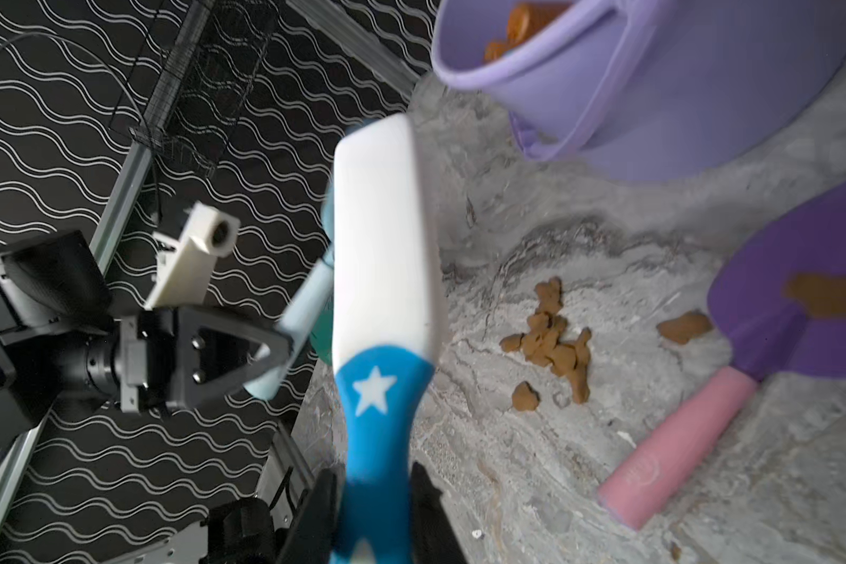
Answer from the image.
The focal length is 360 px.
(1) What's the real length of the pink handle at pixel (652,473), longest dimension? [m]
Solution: 0.103
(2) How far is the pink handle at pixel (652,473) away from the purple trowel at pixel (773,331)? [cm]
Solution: 10.0
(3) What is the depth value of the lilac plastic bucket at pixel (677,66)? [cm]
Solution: 18.2
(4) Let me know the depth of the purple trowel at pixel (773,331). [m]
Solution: 0.199
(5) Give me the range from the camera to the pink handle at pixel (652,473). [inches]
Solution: 7.9
